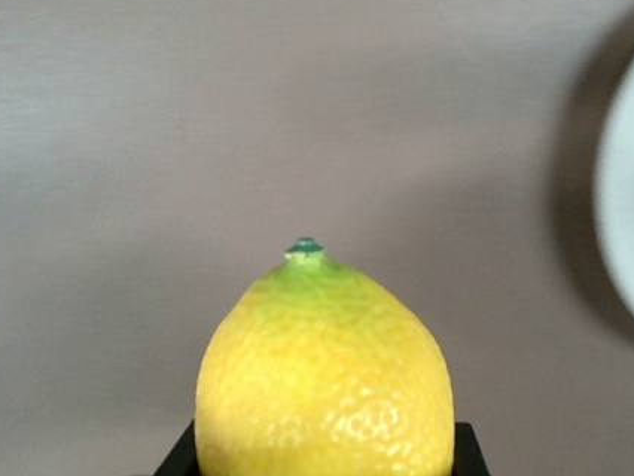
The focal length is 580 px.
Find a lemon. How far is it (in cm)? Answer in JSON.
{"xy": [325, 424], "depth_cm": 11.5}
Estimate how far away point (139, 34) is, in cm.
23.3
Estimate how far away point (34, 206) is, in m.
0.244
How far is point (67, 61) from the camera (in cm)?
23.2
